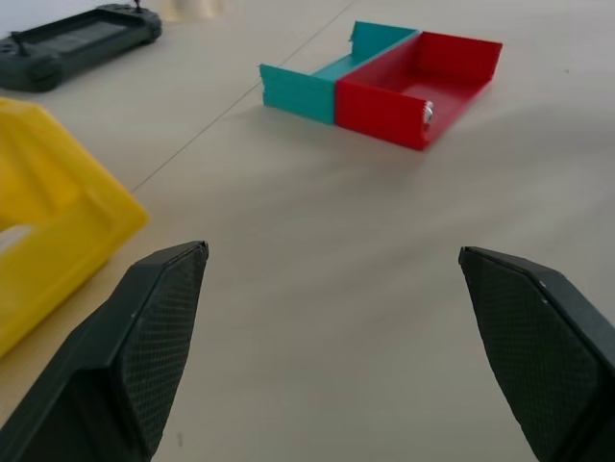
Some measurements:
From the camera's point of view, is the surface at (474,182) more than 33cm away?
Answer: no
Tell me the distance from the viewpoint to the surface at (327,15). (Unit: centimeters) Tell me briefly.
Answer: I'd say 58.1cm.
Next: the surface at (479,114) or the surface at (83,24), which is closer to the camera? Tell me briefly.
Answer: The surface at (479,114), it seems.
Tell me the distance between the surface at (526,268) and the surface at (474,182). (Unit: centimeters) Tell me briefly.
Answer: Looks like 19.9cm.
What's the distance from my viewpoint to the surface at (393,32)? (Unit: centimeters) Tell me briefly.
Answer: About 38.9cm from the camera.
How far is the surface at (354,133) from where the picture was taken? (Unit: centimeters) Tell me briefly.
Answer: Looks like 31.9cm.
